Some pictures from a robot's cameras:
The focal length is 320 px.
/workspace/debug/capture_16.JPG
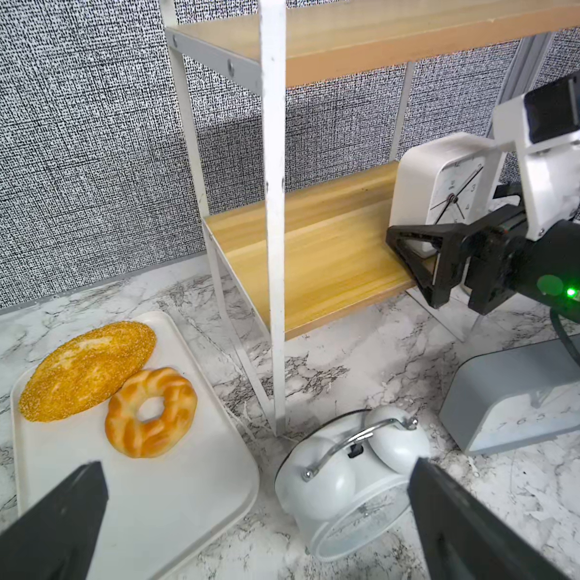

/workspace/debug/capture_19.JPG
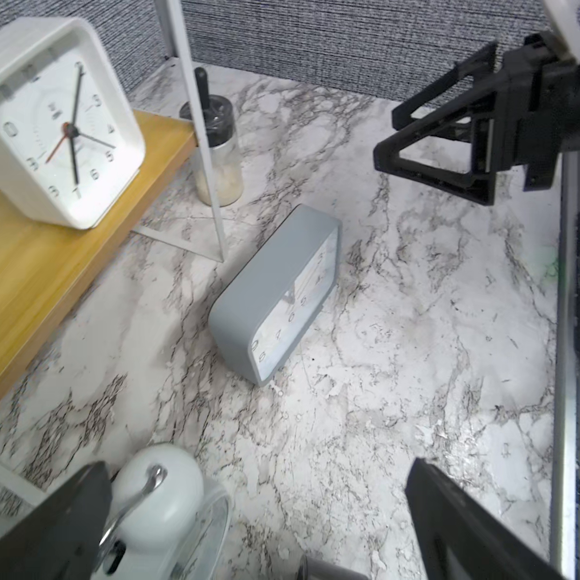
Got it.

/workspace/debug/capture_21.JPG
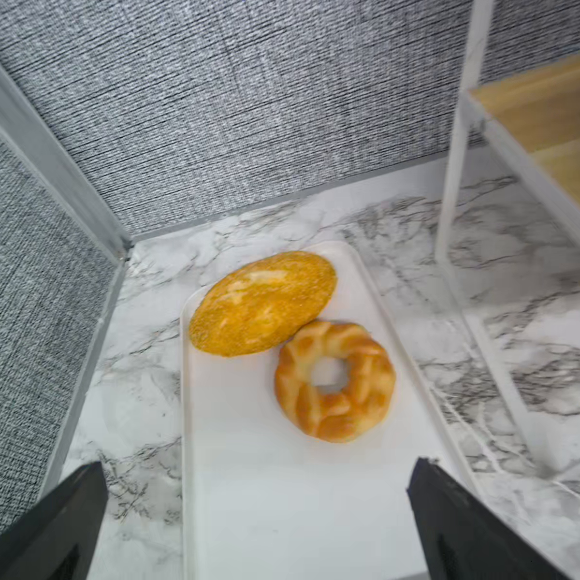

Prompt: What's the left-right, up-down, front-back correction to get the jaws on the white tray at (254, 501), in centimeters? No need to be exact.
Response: Right 0 centimeters, down 16 centimeters and forward 10 centimeters.

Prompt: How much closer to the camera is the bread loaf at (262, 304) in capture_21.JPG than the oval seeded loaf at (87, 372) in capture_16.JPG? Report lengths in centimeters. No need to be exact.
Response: 7 centimeters.

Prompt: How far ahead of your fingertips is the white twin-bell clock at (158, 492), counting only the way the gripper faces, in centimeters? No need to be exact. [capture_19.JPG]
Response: About 4 centimeters.

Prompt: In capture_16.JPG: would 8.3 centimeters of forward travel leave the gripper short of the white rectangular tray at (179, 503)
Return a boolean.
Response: True

